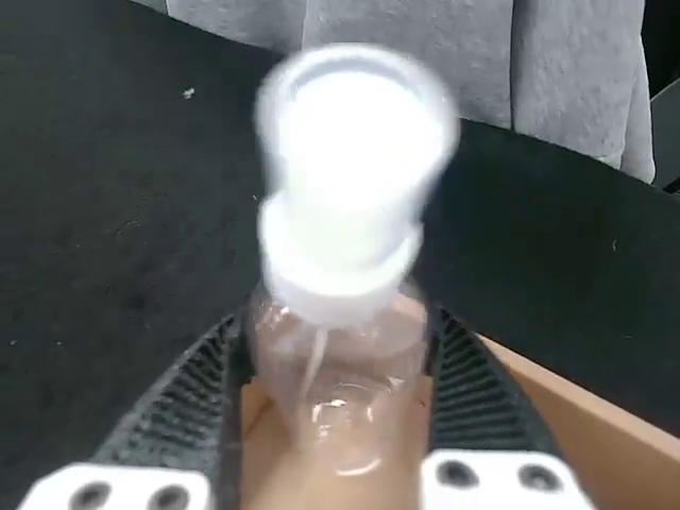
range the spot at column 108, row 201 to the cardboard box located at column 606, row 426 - 9 inches.
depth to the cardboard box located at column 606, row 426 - 5 inches.
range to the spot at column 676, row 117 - 17 inches.
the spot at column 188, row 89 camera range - 12 inches.
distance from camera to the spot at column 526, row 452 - 3 inches.
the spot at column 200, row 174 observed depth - 10 inches.
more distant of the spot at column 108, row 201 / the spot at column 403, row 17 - The spot at column 403, row 17.
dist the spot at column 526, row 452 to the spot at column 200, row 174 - 8 inches.
